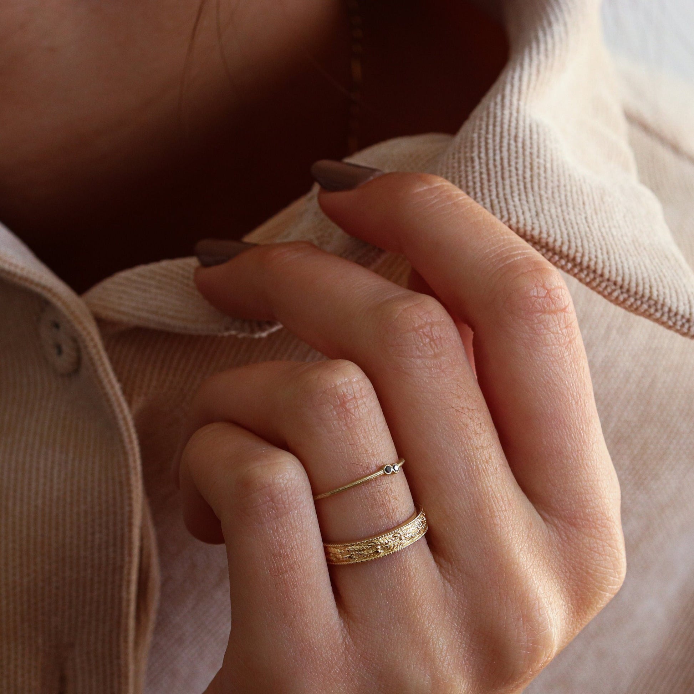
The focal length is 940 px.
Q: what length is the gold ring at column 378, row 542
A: Around 1.9 centimeters long.
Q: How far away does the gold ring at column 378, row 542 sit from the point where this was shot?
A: That's 16.5 centimeters.
